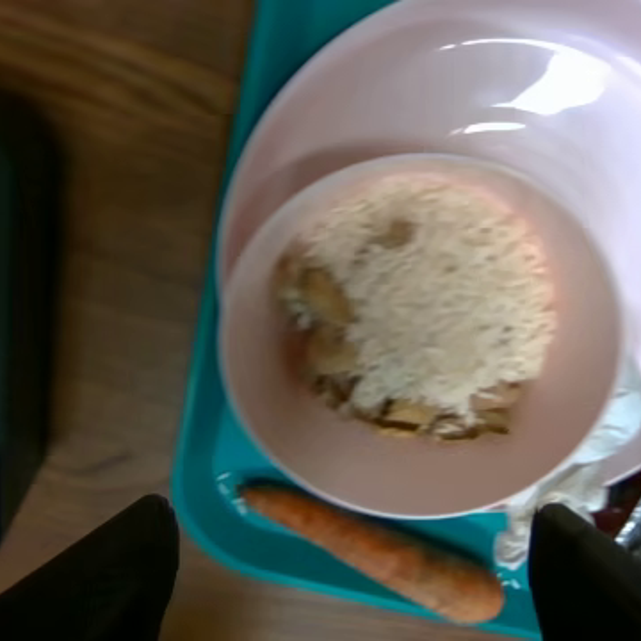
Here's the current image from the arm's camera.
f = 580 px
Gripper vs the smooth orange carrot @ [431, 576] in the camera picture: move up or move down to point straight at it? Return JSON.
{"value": "down"}
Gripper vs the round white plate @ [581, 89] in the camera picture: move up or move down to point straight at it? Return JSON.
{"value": "up"}
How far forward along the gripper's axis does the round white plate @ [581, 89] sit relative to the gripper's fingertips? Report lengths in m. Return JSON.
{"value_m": 0.127}
